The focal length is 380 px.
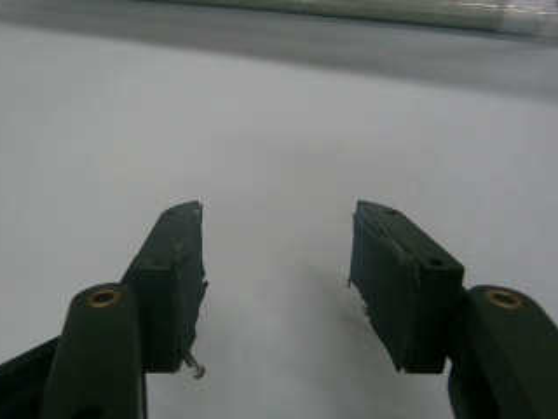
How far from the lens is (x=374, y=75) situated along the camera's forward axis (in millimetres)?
180

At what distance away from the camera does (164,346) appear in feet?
0.23

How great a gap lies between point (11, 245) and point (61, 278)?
0.03m

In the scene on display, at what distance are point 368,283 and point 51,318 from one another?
0.370 feet

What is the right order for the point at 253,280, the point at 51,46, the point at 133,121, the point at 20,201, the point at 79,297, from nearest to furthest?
1. the point at 79,297
2. the point at 253,280
3. the point at 20,201
4. the point at 133,121
5. the point at 51,46

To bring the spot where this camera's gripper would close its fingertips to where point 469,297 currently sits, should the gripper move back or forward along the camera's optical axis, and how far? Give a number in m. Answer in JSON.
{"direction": "back", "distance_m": 0.044}

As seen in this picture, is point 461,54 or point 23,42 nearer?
point 461,54

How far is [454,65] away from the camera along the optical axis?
0.18 m

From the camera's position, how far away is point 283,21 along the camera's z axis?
213 millimetres

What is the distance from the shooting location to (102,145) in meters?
0.18

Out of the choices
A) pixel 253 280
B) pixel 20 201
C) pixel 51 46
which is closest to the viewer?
pixel 253 280

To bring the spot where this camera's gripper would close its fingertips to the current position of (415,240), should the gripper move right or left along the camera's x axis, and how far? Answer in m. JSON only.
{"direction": "right", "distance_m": 0.029}

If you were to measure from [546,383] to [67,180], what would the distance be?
178 millimetres

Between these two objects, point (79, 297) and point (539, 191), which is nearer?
point (79, 297)

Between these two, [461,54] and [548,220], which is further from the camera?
[461,54]

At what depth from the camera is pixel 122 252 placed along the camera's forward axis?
0.14 meters

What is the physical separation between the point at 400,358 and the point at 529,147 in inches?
4.47

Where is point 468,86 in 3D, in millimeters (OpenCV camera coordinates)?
(81, -53, 170)

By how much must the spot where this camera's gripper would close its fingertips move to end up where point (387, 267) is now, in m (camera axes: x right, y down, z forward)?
(0.024, 0.006, -0.032)

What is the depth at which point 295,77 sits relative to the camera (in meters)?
0.19

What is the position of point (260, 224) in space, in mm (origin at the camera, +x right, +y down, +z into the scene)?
(-7, 6, 143)

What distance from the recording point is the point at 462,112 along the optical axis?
6.38 inches

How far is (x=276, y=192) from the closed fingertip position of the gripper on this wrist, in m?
0.04

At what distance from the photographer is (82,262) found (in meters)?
0.14

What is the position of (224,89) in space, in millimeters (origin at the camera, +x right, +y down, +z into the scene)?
(-28, -60, 187)

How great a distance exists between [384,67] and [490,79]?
0.04 meters

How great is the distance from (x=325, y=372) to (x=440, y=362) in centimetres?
4.6
